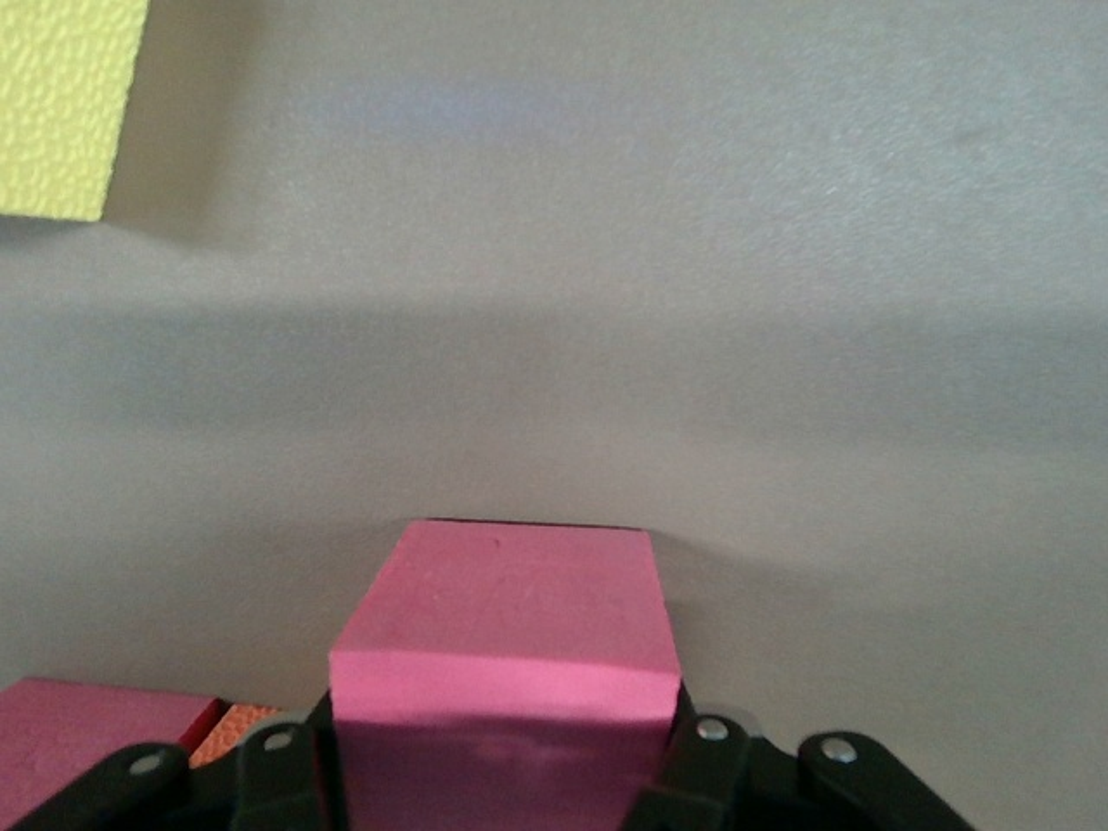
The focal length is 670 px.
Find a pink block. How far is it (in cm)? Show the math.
Pixel: (506, 674)
Endpoints: (331, 676), (679, 676)
Size in pixels = 679 - 331 = 348 px
True size ≈ 5.7 cm
Distance from the camera = focal length * true size / size in pixels = 670 * 5.7 / 348 = 11.0 cm
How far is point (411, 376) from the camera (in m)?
0.17
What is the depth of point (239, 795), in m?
0.09
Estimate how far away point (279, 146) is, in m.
0.15
